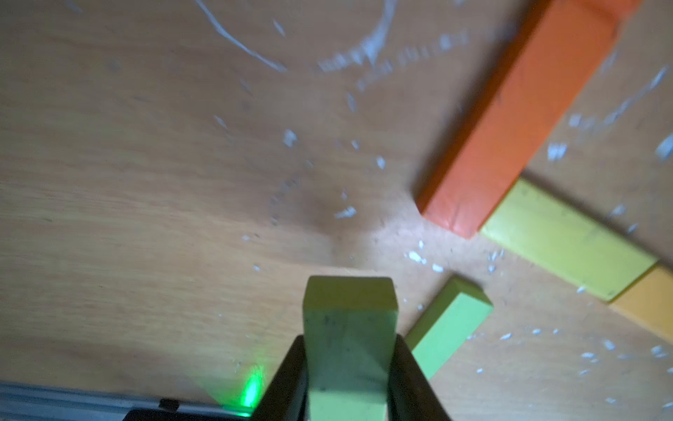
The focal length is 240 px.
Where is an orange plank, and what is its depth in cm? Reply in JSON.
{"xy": [564, 41], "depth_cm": 8.5}
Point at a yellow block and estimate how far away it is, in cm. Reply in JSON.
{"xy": [538, 227], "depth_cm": 11.5}
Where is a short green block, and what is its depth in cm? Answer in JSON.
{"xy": [461, 307], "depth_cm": 13.9}
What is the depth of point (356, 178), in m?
0.121
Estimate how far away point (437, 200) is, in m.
0.111
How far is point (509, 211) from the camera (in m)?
0.113
